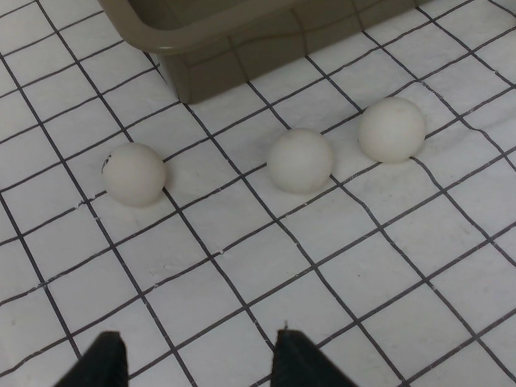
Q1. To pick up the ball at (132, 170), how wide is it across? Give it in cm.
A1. 3.9 centimetres

